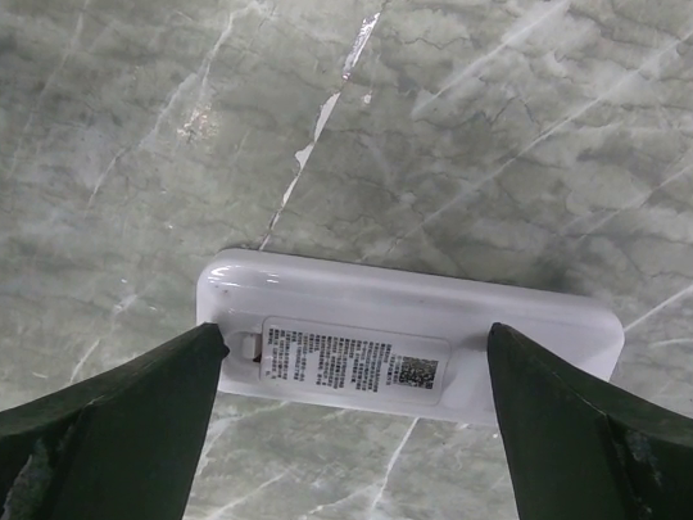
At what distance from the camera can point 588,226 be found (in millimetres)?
157

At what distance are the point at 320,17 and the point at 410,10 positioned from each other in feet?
0.078

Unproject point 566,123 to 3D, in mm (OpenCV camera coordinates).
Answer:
(64, -39, 144)

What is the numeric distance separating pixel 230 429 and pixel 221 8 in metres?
0.144

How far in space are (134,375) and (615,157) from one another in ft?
0.465

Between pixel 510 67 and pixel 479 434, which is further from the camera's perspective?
pixel 479 434

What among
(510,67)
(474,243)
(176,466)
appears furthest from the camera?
(474,243)

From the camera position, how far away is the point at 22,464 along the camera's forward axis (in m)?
0.066

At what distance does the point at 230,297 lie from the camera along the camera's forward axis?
5.85 inches

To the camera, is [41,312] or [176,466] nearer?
[176,466]

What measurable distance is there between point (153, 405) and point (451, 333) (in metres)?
0.086

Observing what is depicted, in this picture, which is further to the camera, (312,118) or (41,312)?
(41,312)

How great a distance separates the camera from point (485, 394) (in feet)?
0.520

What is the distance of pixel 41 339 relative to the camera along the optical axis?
0.178 metres

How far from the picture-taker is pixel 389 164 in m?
0.150

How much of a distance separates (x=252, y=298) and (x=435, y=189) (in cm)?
6.4

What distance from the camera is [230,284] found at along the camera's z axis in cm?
14.8

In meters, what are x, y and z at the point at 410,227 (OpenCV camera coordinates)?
(0.020, -0.010, 0.158)

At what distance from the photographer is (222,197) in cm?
15.5

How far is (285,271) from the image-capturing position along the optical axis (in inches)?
5.91

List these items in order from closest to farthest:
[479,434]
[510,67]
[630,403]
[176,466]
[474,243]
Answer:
[630,403], [176,466], [510,67], [474,243], [479,434]

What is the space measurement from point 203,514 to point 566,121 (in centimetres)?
20.5

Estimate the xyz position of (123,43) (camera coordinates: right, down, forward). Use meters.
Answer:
(-0.059, -0.058, 0.138)
